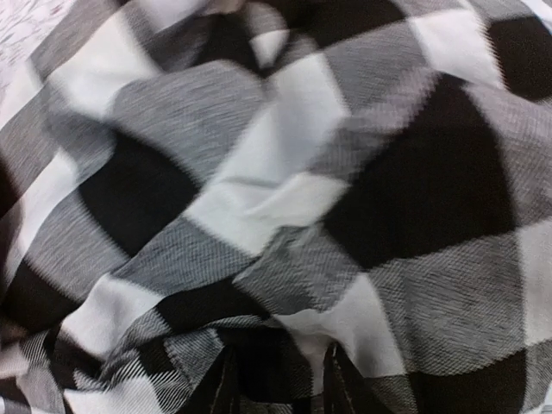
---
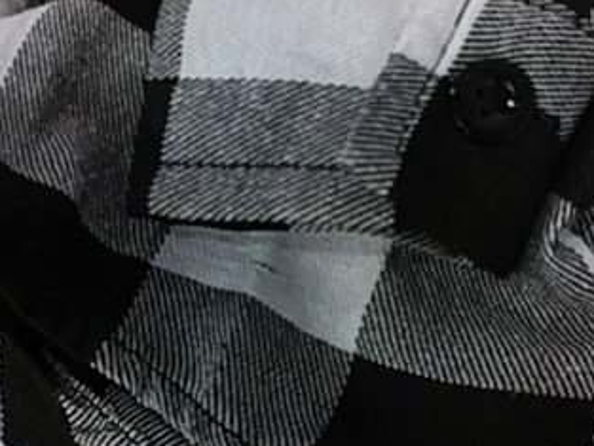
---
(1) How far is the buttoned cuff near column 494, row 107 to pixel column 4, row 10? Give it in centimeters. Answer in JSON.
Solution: {"answer_cm": 10.9}
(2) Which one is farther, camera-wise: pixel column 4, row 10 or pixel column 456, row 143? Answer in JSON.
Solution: {"answer": "pixel column 4, row 10"}
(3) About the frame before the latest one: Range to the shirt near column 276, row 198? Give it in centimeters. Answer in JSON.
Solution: {"answer_cm": 8.3}
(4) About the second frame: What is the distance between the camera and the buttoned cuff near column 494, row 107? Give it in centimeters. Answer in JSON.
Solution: {"answer_cm": 8.9}
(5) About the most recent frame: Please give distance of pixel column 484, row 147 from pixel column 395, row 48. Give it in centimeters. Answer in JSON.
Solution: {"answer_cm": 1.9}
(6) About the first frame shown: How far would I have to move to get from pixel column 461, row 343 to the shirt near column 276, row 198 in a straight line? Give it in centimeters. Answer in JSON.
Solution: {"answer_cm": 6.9}
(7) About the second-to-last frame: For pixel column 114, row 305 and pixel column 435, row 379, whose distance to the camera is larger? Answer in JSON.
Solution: {"answer": "pixel column 114, row 305"}
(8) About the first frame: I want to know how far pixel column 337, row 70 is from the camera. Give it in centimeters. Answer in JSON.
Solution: {"answer_cm": 8.3}
